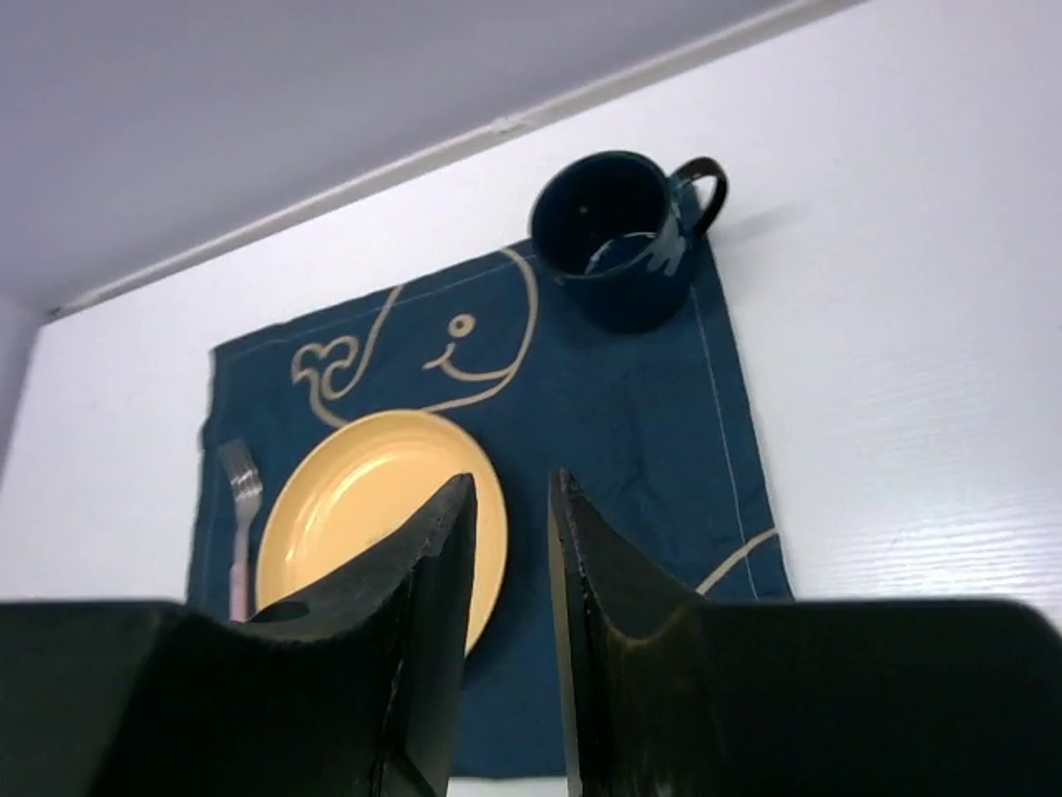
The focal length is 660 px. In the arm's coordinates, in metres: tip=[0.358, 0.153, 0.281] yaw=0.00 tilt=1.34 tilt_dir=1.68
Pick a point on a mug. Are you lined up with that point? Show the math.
Mug: at (614, 239)
Where the gripper would land if lowered straight down: (715, 617)
Error right in the image ≈ -0.030 m
Error up in the image ≈ 0.241 m
Image right, in the arm's axes = (cos(yaw), sin(yaw)) = (cos(0.00), sin(0.00)) = (1.000, 0.000)
Image up, in the arm's axes = (-sin(yaw), cos(yaw)) = (0.000, 1.000)
Move = error right × image right + error up × image up = -0.030 × (1.000, 0.000) + 0.241 × (0.000, 1.000) = (-0.030, 0.241) m
Target = tip + move = (0.358, 0.153) + (-0.030, 0.241) = (0.328, 0.394) m
Length of the move = √((-0.030)² + 0.241²) = 0.243 m
Lined up (within 0.02 m)? 0.243 ≥ 0.02, so no
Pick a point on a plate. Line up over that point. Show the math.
Plate: at (359, 485)
Where the gripper would land if lowered straight down: (715, 617)
Error right in the image ≈ -0.244 m
Error up in the image ≈ 0.107 m
Image right, in the arm's axes = (cos(yaw), sin(yaw)) = (cos(0.00), sin(0.00)) = (1.000, 0.000)
Image up, in the arm's axes = (-sin(yaw), cos(yaw)) = (0.000, 1.000)
Move = error right × image right + error up × image up = -0.244 × (1.000, 0.000) + 0.107 × (0.000, 1.000) = (-0.244, 0.107) m
Target = tip + move = (0.358, 0.153) + (-0.244, 0.107) = (0.114, 0.260) m
Length of the move = √((-0.244)² + 0.107²) = 0.266 m
Lined up before moving (within 0.02 m)? 0.266 ≥ 0.02, so no
